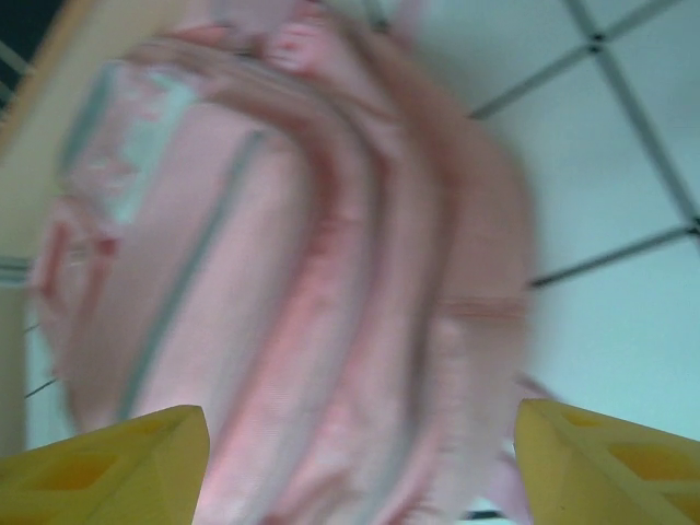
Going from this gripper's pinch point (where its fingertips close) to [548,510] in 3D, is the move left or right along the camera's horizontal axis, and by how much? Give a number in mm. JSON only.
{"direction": "right", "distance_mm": 35}

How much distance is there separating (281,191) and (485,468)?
0.145 metres

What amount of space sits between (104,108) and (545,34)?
0.314 m

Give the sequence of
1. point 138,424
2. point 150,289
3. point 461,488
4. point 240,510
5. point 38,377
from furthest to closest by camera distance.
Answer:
point 38,377 > point 150,289 > point 240,510 > point 461,488 > point 138,424

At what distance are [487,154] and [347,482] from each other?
0.160 metres

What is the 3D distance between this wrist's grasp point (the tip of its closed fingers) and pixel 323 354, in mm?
91

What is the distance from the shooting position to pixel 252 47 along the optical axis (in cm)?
29.1

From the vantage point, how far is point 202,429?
93 millimetres

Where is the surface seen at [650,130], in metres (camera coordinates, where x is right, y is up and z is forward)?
(0.134, 0.061, 0.191)

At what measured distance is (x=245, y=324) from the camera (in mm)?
196

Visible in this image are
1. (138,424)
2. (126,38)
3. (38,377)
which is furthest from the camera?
(38,377)

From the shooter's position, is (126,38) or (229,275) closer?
(229,275)

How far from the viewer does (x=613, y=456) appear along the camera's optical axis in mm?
66

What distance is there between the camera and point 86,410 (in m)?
0.271

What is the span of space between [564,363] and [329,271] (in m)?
0.119

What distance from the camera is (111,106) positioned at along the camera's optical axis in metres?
0.329

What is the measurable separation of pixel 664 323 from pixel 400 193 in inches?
4.88

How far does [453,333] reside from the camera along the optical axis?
0.171 metres

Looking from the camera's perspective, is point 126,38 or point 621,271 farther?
point 126,38

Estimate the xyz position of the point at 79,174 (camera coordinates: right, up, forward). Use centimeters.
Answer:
(-21.6, 7.4, 34.2)

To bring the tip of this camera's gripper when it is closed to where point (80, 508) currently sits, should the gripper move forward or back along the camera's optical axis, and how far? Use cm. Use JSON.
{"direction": "back", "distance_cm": 3.7}

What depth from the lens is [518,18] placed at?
0.769 ft

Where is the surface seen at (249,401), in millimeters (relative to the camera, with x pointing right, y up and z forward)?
(-45, -61, 195)

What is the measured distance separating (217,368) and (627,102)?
0.227m

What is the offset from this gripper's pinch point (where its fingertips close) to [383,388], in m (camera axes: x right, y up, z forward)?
(0.011, -0.015, 0.081)

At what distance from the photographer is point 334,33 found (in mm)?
244

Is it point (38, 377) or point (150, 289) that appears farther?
point (38, 377)
